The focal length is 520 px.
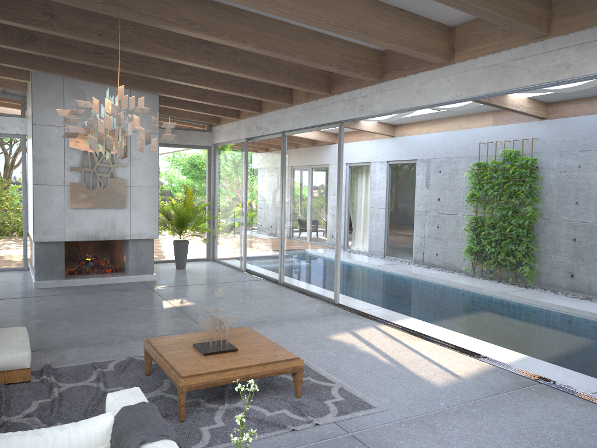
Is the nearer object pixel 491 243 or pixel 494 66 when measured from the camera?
pixel 494 66

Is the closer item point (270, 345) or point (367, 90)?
point (270, 345)

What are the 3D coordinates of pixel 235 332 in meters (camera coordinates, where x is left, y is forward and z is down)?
(0.60, 4.97, 1.04)

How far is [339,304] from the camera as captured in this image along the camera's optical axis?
7831mm

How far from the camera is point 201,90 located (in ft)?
29.7

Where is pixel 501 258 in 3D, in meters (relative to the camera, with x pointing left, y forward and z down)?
(-4.00, 10.19, 0.67)

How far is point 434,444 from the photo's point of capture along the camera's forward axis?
3.57 m

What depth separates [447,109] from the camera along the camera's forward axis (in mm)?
10010

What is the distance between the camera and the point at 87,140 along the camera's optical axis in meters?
4.15

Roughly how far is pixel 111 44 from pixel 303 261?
444 cm

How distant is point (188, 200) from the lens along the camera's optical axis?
11.2 meters

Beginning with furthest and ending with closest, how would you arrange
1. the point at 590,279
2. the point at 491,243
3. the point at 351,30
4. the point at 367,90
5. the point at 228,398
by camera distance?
the point at 491,243 > the point at 590,279 > the point at 367,90 > the point at 351,30 > the point at 228,398

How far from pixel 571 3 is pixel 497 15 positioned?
722 millimetres

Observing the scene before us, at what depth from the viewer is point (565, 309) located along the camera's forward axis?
7.99 m

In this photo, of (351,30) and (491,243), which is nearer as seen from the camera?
(351,30)

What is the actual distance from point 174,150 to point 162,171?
0.54m

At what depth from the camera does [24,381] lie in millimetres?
4470

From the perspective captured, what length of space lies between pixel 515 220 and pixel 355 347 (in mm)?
5416

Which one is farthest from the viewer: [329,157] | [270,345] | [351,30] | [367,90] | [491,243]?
[491,243]

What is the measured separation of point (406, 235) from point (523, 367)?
7615 mm

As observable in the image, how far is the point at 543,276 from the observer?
940 cm

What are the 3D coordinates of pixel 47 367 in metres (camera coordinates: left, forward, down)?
(2.31, 4.76, 1.32)

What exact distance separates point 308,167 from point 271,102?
1251 mm
